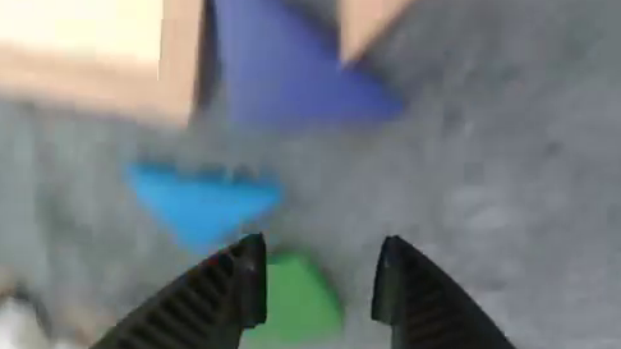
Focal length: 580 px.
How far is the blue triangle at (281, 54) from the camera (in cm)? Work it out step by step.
Actual size ≈ 3.4 cm
Edge pixels: (230, 113), (311, 22)
Size in the image = √((311 - 230)² + (113 - 22)²) = 122 px
Depth = focal length · actual size / size in the image = 580 · 3.4 / 122 = 16.2 cm
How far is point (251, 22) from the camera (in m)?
0.151
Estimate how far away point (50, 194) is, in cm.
19.0
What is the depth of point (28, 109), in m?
0.176
